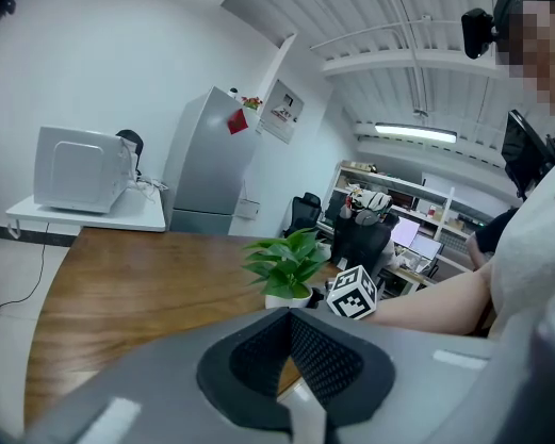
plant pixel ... (288, 266)
